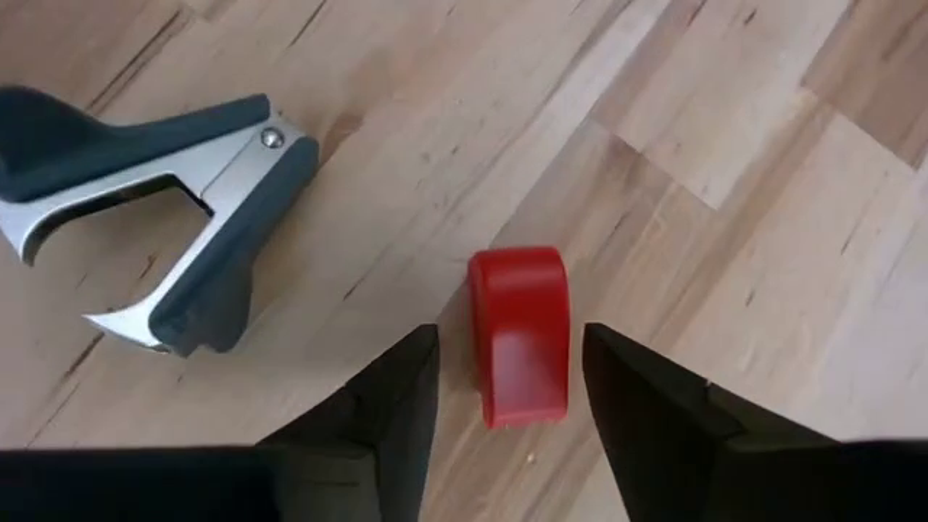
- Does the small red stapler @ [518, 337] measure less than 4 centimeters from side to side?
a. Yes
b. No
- a
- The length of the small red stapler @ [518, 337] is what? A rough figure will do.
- 4 centimeters.
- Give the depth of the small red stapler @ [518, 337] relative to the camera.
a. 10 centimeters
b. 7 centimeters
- a
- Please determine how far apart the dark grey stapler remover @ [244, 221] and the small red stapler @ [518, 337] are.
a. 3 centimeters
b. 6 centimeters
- b
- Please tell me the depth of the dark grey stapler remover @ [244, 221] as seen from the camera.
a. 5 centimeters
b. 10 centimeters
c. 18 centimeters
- b
